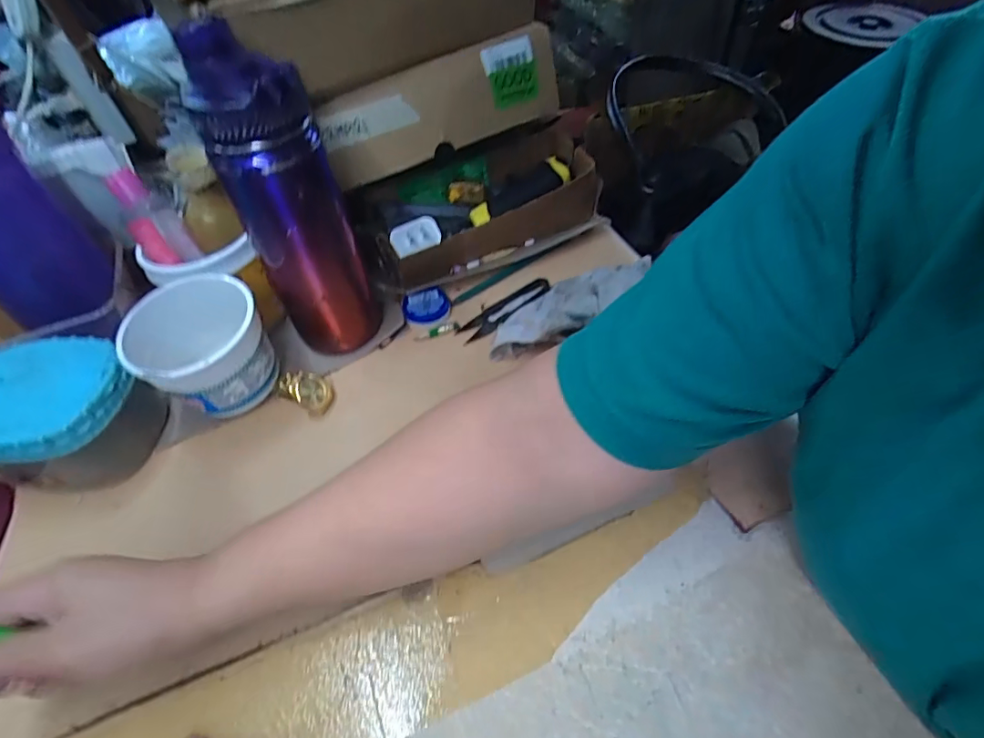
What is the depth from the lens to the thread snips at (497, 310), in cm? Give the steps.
Edges: (466, 342), (548, 281)
Actual span across the view ≈ 9.2 cm
Span in the image = √((548 - 466)² + (342 - 281)²) = 102 px
Focal length ≈ 510 px
Distance from the camera = focal length · actual span / span in the image = 510 · 9.2 / 102 = 46.0 cm
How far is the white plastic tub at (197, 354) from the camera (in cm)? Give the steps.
Edges: (115, 347), (273, 348)
Actual span across the view ≈ 12.1 cm
Span in the image = √((273 - 115)² + (348 - 347)²) = 158 px
Distance from the camera = focal length · actual span / span in the image = 510 · 12.1 / 158 = 39.1 cm
